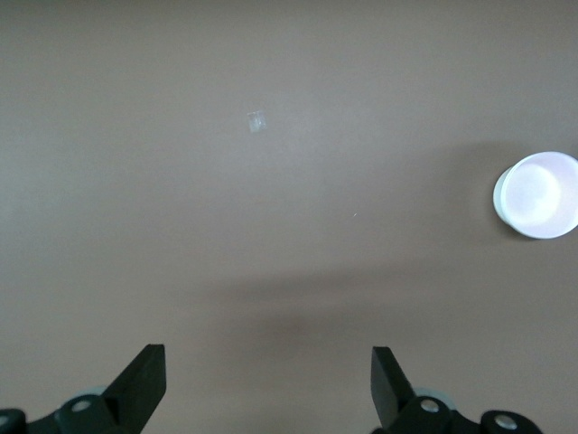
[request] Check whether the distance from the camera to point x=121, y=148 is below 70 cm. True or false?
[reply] True
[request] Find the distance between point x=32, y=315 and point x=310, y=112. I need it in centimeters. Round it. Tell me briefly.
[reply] The distance is about 55 cm.
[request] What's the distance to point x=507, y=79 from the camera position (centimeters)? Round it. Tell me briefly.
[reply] 51 cm or so.
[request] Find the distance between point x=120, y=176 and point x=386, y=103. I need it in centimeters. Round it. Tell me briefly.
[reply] It's about 42 cm.
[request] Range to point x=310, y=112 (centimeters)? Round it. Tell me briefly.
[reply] 53 cm.
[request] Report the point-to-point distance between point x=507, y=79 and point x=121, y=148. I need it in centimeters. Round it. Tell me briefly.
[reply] Around 59 cm, point to point.
